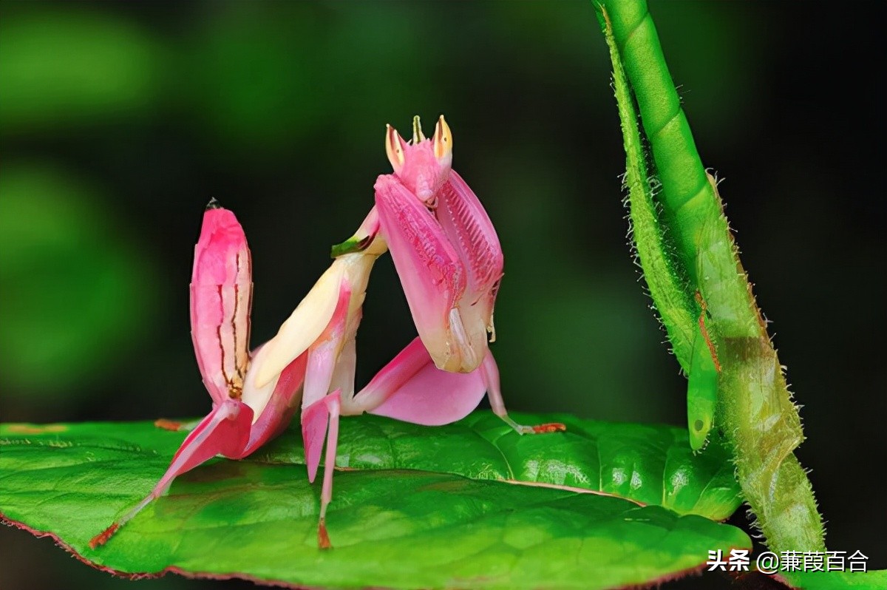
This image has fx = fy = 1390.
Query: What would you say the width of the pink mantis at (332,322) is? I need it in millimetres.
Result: Just about 28 millimetres.
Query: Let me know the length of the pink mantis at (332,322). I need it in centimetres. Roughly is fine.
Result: Looks like 5 centimetres.
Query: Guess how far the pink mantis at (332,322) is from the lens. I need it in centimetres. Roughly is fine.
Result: The pink mantis at (332,322) sits about 13 centimetres away.
